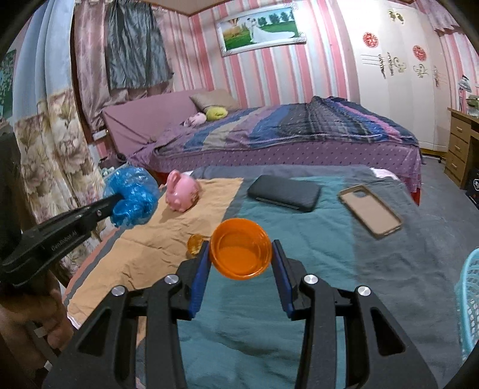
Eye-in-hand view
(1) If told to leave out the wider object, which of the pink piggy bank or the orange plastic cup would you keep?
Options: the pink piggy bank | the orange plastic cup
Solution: the orange plastic cup
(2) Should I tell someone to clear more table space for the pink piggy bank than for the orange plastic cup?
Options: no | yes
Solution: yes
